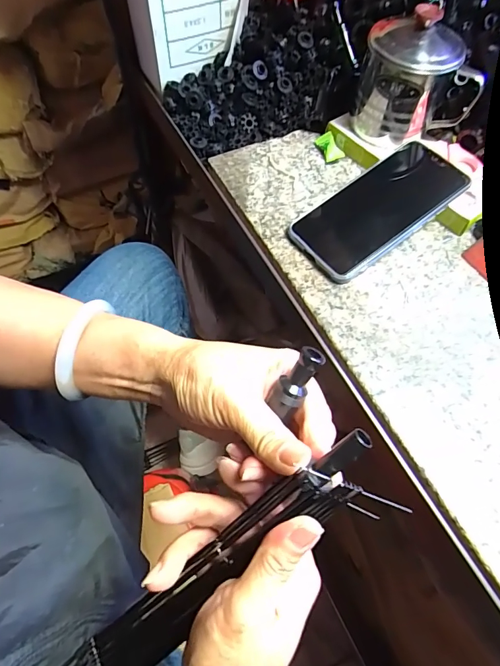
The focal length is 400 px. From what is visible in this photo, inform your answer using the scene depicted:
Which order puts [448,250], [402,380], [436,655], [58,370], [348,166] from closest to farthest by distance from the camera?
[58,370] < [402,380] < [448,250] < [348,166] < [436,655]

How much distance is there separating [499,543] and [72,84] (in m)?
1.104

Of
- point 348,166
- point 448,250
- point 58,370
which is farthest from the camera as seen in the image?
point 348,166

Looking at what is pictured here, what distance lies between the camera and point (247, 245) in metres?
0.814

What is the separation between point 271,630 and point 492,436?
0.194m

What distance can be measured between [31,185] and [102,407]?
3.034ft

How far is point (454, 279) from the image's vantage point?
345mm

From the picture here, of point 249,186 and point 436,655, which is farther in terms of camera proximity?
point 436,655

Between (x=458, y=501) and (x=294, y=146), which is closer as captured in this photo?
(x=458, y=501)

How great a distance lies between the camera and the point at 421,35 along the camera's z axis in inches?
13.44

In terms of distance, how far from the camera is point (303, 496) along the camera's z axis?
188mm

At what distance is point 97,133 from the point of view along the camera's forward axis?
1035 mm

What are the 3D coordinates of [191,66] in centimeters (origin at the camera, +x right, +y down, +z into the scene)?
(-6.8, -31.2, 46.6)

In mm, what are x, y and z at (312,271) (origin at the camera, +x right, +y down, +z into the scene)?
(54, -53, 342)

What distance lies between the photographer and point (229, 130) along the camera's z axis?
0.439m

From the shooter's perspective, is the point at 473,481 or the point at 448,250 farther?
the point at 448,250

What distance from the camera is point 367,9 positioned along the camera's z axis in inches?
16.25

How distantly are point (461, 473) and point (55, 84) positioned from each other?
108.1 centimetres

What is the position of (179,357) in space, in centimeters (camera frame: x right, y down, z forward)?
(-4.1, 1.4, 22.8)

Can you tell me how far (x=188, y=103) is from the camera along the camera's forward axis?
448mm

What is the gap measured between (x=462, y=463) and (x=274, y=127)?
0.378 meters

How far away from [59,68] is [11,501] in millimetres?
985

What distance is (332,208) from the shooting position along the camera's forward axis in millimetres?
356
